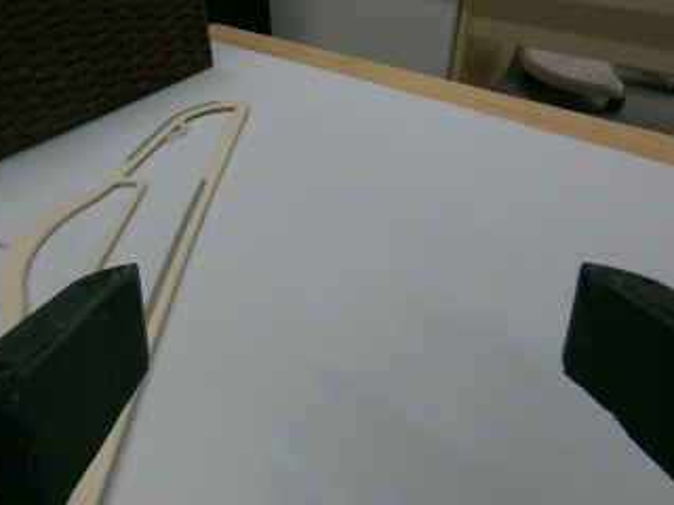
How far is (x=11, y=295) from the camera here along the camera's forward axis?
264 mm

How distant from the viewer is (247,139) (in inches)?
15.69

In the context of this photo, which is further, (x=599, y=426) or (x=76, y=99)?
(x=76, y=99)

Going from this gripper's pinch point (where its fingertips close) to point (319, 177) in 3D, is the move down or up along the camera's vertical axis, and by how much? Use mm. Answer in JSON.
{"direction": "up", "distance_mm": 67}

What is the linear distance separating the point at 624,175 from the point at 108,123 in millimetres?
444

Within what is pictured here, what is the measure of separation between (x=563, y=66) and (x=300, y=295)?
1.77 m

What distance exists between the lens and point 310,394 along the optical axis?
0.22 m

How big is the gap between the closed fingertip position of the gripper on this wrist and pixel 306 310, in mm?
151

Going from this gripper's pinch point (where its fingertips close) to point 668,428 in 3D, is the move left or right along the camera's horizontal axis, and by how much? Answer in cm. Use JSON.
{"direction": "right", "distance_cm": 5.0}

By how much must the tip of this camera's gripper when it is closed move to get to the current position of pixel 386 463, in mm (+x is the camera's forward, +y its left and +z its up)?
(86, -18, -83)

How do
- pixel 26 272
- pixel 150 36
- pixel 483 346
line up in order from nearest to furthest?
pixel 483 346, pixel 26 272, pixel 150 36

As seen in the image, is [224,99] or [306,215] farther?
[224,99]

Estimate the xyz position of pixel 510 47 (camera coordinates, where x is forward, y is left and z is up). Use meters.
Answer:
(1.766, -0.657, 0.780)

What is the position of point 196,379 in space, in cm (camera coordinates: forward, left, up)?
(22.7, 7.1, -6.5)

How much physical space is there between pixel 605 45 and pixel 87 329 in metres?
1.50

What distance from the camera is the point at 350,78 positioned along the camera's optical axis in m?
0.49

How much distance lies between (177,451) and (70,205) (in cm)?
22.0

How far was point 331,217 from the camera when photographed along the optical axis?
32.1 centimetres

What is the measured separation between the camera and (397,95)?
1.502ft

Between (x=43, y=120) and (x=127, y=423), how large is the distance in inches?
12.31

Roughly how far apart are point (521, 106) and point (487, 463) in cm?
38.7

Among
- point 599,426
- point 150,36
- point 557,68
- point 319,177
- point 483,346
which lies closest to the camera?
point 599,426

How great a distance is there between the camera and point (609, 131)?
1.426 ft

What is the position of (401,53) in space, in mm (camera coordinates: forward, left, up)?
(1499, -207, 648)

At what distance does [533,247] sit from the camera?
298 millimetres

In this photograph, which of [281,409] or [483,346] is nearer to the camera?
[281,409]

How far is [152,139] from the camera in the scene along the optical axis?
392 millimetres
